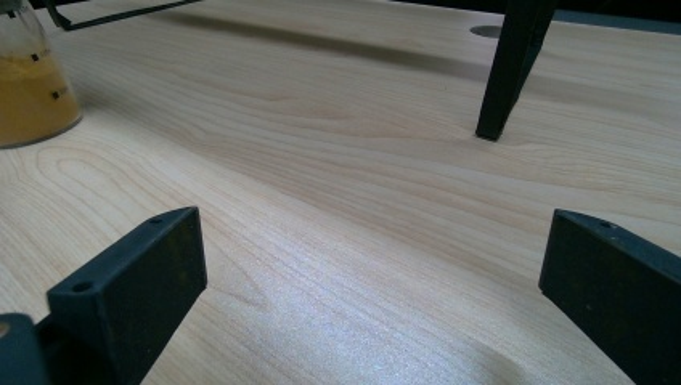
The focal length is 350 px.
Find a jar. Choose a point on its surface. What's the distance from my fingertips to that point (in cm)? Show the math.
Where the fingertips would meet: at (367, 212), depth ≈ 11.2 cm
Jar: at (28, 89), depth ≈ 25.4 cm
Forward = object depth - fingertip depth = 25.4 - 11.2 = 14.2 cm
Right of the fingertips ≈ -23.7 cm
Down from the fingertips ≈ -8.2 cm
Straight-line distance = sqrt(forward^2 + right^2 + down^2) = sqrt(14.2^2 + (-23.7)^2 + (-8.2)^2) = 28.8 cm
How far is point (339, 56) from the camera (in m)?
0.420
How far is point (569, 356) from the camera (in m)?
0.140
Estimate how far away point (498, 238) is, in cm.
19.1
